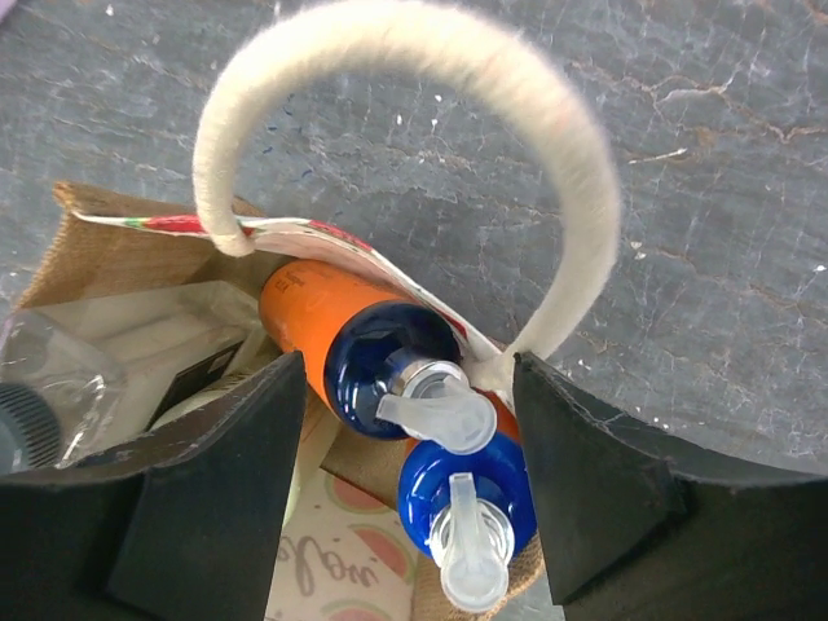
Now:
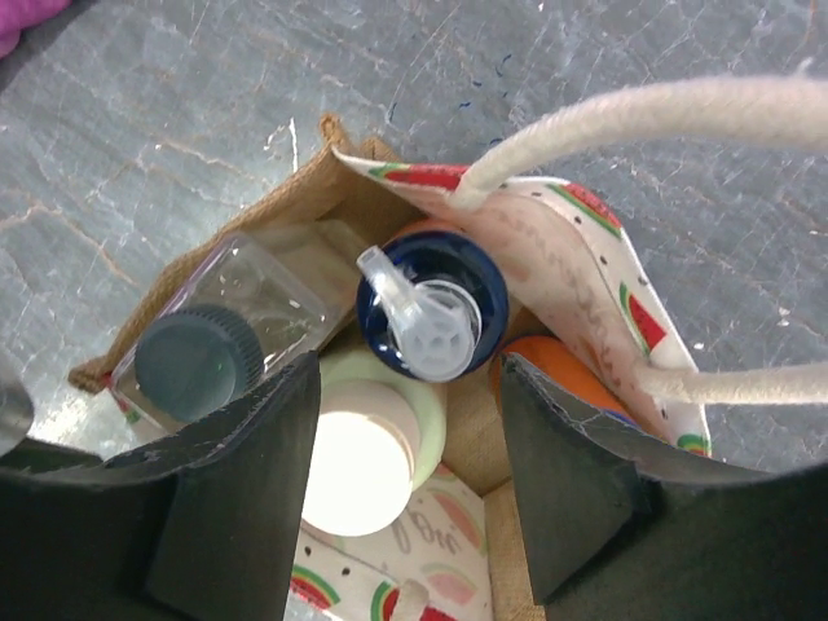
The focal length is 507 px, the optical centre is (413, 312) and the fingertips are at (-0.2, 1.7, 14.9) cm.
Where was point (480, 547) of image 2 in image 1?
[406, 575]
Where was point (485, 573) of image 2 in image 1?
[407, 601]
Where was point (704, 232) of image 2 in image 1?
[529, 194]
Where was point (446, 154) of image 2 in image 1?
[266, 198]
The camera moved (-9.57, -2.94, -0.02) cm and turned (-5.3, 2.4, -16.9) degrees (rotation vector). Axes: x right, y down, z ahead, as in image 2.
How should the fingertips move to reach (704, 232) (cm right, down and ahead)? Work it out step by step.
Same point in image 1: (529, 194)
Lens distortion: small
Corrected for the turn = (529, 194) rotated by (5.3, -2.4, 16.9) degrees = (546, 182)
Shift in x = 546 - 704 = -158 px
Pixels from centre = 546 - 413 = 133 px
Depth = (focal length * move right - pixels from centre * move ahead) / shift = (507 * (-9.57) - 133 * (-0.02)) / (-158) = (-4851.99 - (-2.66)) / (-158) = -4849.33 / (-158) = 30.7 cm
Right of the camera ≈ 17.8 cm
Down from the camera ≈ -4.9 cm
From the fingertips = (right, down, depth) - fingertips = (17.8, -4.9, 30.7) - (-0.2, 1.7, 14.9) = (18.0, -6.6, 15.8) cm
Between the fingers? no
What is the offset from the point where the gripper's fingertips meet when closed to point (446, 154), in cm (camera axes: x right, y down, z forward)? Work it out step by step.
Same point in image 1: (266, 198)
Lens distortion: small
Corrected for the turn = (266, 198) rotated by (5.3, -2.4, 16.9) degrees = (287, 103)
Shift in x = 287 - 446 = -159 px
Pixels from centre = 287 - 413 = -126 px
Depth = (focal length * move right - pixels from centre * move ahead) / shift = (507 * (-9.57) - (-126) * (-0.02)) / (-159) = (-4851.99 - 2.52) / (-159) = -4854.51 / (-159) = 30.5 cm
Right of the camera = (x - centre x) * depth / focal length = (446 - 413) * 30.5 / 507 = 2.0 cm
Down from the camera = (y - centre y) * depth / focal length = (154 - 312) * 30.5 / 507 = -9.5 cm
From the fingertips = (right, down, depth) - fingertips = (2.0, -9.5, 30.5) - (-0.2, 1.7, 14.9) = (2.2, -11.2, 15.6) cm
Between the fingers? no
